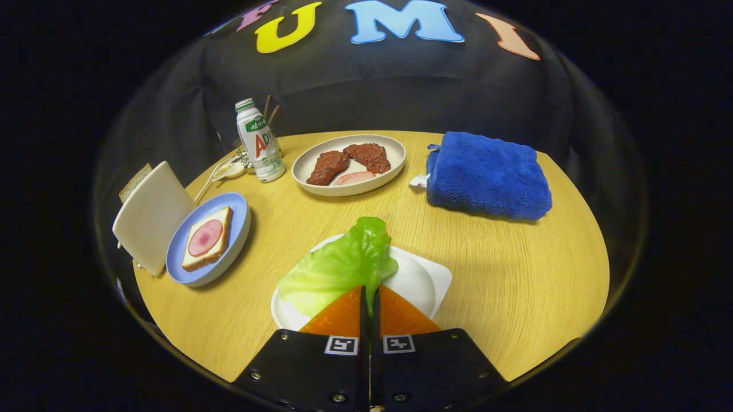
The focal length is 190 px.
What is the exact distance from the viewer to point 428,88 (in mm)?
455

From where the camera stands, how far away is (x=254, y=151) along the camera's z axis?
32.5 centimetres

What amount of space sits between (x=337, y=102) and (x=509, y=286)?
0.74 metres

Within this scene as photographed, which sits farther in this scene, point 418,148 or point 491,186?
point 418,148

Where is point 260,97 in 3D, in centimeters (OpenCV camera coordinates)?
(-51.6, -61.7, 58.5)

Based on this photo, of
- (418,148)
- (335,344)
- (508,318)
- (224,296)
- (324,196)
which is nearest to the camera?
(335,344)

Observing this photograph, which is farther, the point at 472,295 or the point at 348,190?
the point at 348,190

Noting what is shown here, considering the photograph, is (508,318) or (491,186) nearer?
(508,318)

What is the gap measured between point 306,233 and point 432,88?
605mm

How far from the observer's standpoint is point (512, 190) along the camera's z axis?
203 millimetres

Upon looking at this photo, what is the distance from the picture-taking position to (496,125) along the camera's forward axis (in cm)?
45.4

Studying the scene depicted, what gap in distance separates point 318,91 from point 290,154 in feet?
1.10

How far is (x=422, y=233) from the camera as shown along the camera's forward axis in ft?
0.77

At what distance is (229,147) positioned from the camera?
789mm

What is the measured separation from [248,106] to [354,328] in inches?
17.16

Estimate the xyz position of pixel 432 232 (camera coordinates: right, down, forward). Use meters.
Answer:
(0.078, 0.027, 0.233)

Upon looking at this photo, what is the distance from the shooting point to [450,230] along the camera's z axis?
0.23 meters

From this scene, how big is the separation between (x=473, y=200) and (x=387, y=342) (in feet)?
0.74

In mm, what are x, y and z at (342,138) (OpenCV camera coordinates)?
(-69, -206, 412)

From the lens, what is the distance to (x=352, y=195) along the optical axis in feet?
1.00

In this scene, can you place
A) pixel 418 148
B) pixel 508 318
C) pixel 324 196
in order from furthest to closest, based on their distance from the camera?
pixel 418 148, pixel 324 196, pixel 508 318

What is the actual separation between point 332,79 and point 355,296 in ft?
2.45

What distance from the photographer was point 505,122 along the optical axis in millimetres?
434
